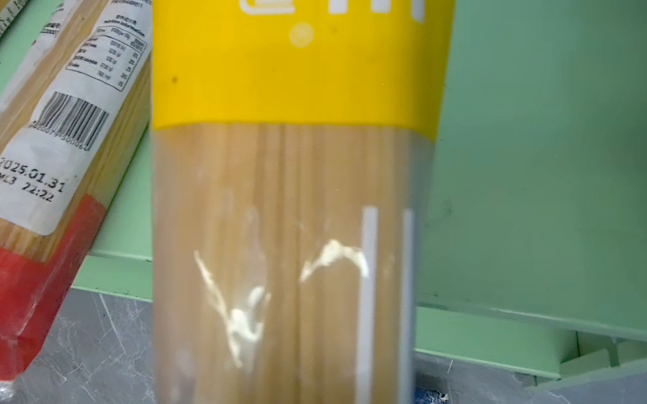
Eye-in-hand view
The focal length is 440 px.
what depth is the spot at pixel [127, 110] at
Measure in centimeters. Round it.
20 cm.
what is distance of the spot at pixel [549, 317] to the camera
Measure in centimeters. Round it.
17 cm.
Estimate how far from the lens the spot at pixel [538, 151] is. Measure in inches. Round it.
7 in.
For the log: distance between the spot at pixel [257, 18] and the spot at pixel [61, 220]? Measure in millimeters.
160 mm.
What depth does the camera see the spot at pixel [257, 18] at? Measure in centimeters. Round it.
6 cm.
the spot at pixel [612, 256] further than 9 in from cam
No.
